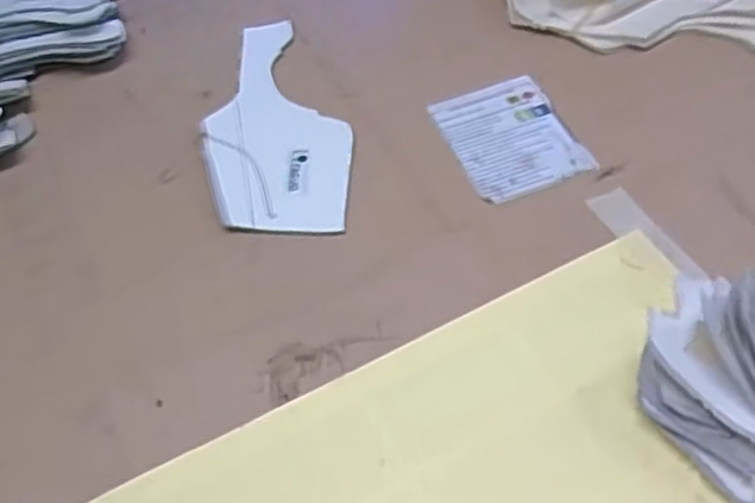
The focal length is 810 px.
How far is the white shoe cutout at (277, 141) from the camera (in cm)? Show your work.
Opposite edges: (282, 21), (282, 233)
Physical size ≈ 13.6 cm
Apparent size = 233 - 21 = 212 px
Distance from the camera = focal length * physical size / apparent size = 810 * 13.6 / 212 = 52.0 cm
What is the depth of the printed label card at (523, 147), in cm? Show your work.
Opposite edges: (428, 107), (597, 167)
Physical size ≈ 11.0 cm
Apparent size = sqrt((597 - 428)^2 + (167 - 107)^2) = 179 px
Distance from the camera = focal length * physical size / apparent size = 810 * 11.0 / 179 = 49.8 cm
